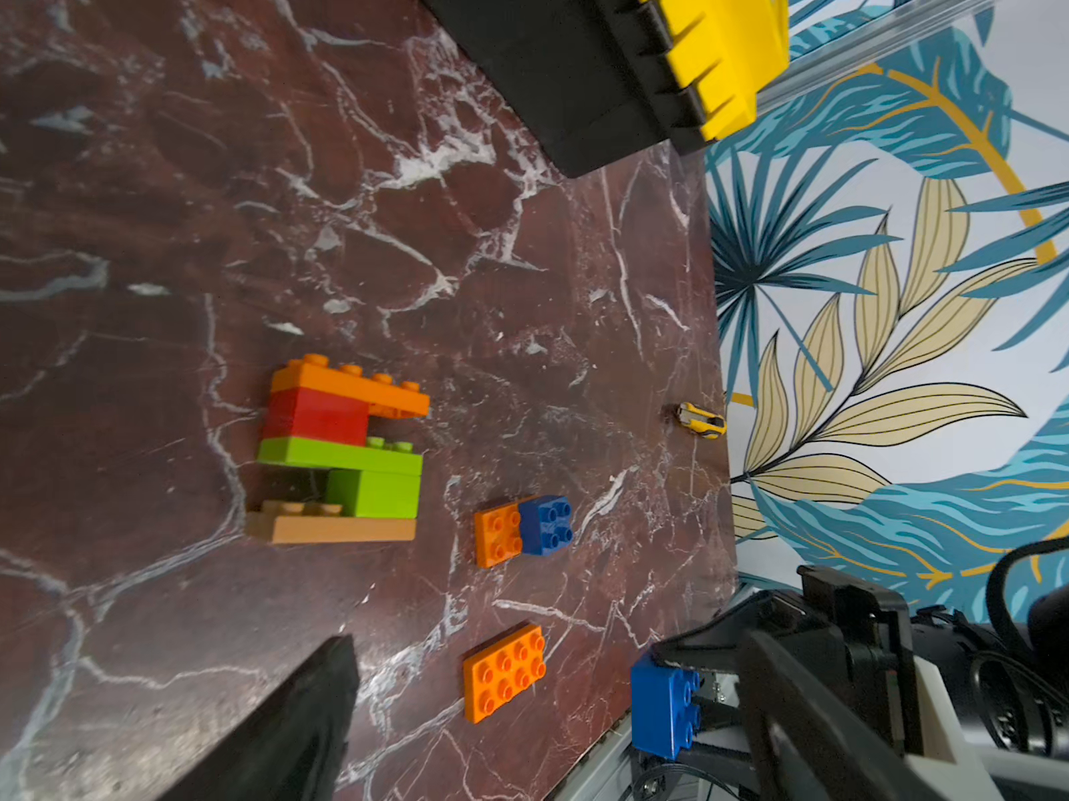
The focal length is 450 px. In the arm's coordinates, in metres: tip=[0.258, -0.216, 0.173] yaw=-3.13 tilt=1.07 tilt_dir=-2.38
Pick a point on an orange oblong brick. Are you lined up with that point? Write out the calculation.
Orange oblong brick: at (393, 402)
Going straight down, the gripper lands at: (243, 568)
Error right in the image ≈ 0.045 m
Error up in the image ≈ 0.069 m
Image right, in the arm's axes = (cos(yaw), sin(yaw)) = (cos(-3.13), sin(-3.13)) = (-1.000, -0.012)
Image up, in the arm's axes = (-sin(yaw), cos(yaw)) = (0.012, -1.000)
Move = error right · image right + error up · image up = 0.045 · (-1.000, -0.012) + 0.069 · (0.012, -1.000) = (-0.044, -0.070) m
Goal = tip + move = (0.258, -0.216) + (-0.044, -0.070) = (0.214, -0.286) m
Distance to move = √((-0.044)² + (-0.070)²) = 0.083 m
Lined up (within 0.02 m)? 0.083 ≥ 0.02, so no
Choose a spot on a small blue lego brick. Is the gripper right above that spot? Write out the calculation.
Small blue lego brick: at (664, 710)
Going straight down, the gripper lands at: (243, 568)
Error right in the image ≈ 0.123 m
Error up in the image ≈ -0.059 m
Image right, in the arm's axes = (cos(yaw), sin(yaw)) = (cos(-3.13), sin(-3.13)) = (-1.000, -0.012)
Image up, in the arm's axes = (-sin(yaw), cos(yaw)) = (0.012, -1.000)
Move = error right · image right + error up · image up = 0.123 · (-1.000, -0.012) + (-0.059) · (0.012, -1.000) = (-0.124, 0.058) m
Goal = tip + move = (0.258, -0.216) + (-0.124, 0.058) = (0.134, -0.158) m
Distance to move = √((-0.124)² + 0.058²) = 0.137 m
Lined up (within 0.02 m)? 0.137 ≥ 0.02, so no
